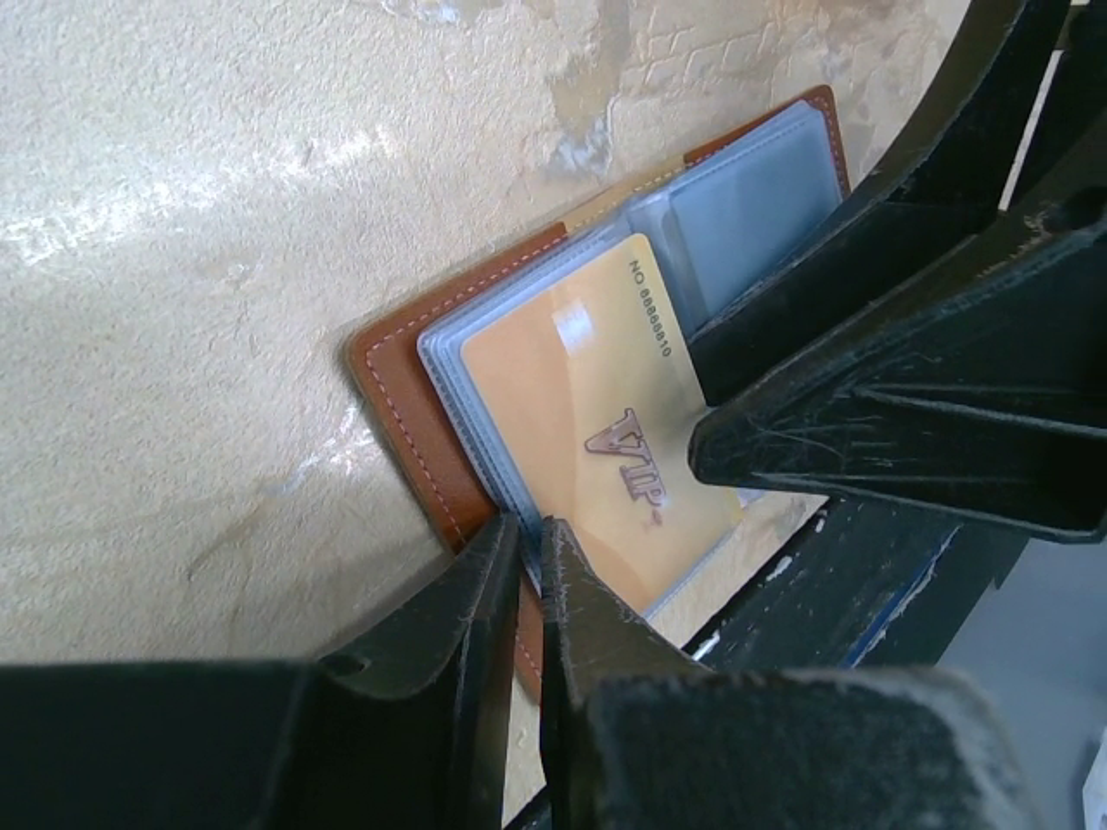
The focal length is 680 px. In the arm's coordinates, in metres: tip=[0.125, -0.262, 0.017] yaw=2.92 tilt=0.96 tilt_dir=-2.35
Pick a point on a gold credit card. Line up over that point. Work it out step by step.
Gold credit card: pixel (582, 372)
Going straight down, the gripper lands at: (527, 531)
Error right in the image: about 0.011 m
Error up in the image: about 0.035 m
Image right, in the arm's axes = (cos(yaw), sin(yaw)) = (cos(2.92), sin(2.92)) = (-0.976, 0.220)
Image up, in the arm's axes = (-sin(yaw), cos(yaw)) = (-0.220, -0.976)
Move = error right * image right + error up * image up = 0.011 * (-0.976, 0.220) + 0.035 * (-0.220, -0.976) = (-0.018, -0.032) m
Target = tip + move = (0.125, -0.262) + (-0.018, -0.032) = (0.107, -0.294) m
Distance to move = sqrt((-0.018)^2 + (-0.032)^2) = 0.037 m
Lined up before the move (within 0.02 m)? 0.037 >= 0.02, so no
